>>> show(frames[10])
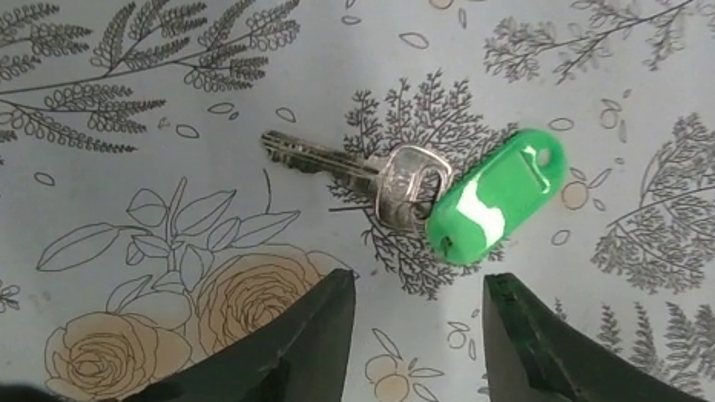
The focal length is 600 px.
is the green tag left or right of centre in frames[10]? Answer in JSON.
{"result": "right"}
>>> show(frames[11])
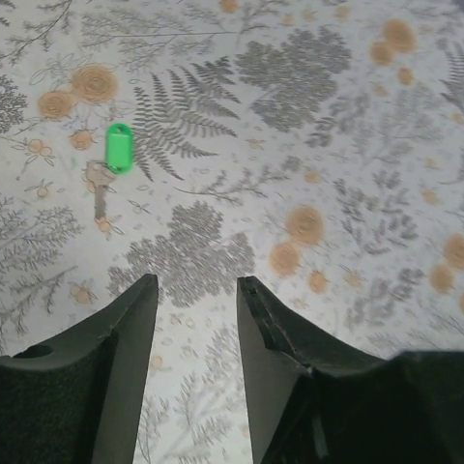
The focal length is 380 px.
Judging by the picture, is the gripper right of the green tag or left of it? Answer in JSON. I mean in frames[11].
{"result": "right"}
